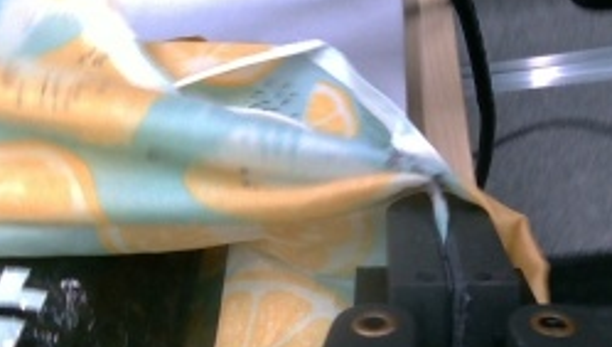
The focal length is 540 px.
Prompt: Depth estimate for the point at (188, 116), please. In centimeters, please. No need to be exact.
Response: 11cm

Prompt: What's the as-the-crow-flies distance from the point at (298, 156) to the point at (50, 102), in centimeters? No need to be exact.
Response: 5cm

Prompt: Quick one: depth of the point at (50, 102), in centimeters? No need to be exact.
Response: 12cm

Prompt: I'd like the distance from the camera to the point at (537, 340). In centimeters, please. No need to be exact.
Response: 6cm

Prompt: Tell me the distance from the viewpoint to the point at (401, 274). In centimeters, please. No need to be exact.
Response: 8cm

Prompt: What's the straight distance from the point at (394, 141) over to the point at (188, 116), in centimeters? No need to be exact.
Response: 4cm

